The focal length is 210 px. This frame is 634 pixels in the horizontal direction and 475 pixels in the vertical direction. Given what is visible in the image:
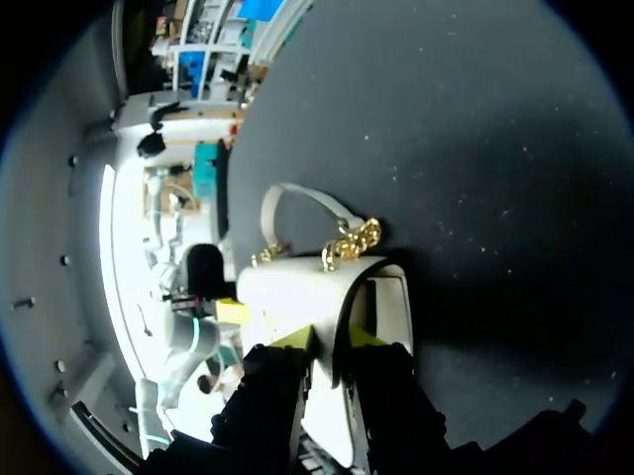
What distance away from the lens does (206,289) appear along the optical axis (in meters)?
0.280

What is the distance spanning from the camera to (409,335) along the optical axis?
107 mm

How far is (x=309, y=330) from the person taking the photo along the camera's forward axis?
0.101 m

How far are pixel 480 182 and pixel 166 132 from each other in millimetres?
3692

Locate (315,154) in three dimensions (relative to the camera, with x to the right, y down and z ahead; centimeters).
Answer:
(-1.0, -8.5, 18.4)

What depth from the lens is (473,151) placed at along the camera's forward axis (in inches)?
2.85

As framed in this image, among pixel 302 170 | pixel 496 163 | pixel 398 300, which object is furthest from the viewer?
pixel 302 170

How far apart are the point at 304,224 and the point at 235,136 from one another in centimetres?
349.5

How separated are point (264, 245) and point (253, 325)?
0.160 m

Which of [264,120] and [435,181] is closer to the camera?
[435,181]

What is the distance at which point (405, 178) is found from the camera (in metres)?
0.108

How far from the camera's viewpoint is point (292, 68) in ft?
0.683

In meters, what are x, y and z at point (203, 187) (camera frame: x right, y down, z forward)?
(-0.844, -0.402, 1.230)

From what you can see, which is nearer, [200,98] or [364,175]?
[364,175]

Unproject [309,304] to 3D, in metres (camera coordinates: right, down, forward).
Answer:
(-0.009, 0.032, 0.111)

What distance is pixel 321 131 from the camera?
0.561 feet

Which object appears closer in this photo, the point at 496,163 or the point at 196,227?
the point at 496,163

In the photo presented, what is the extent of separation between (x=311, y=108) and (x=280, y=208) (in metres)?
0.131

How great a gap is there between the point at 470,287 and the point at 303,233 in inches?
6.53

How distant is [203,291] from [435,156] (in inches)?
12.77

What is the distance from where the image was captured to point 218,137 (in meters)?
2.832

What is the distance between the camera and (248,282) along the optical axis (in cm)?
20.9

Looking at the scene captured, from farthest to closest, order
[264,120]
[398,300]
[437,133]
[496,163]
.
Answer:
[264,120] > [398,300] > [437,133] > [496,163]
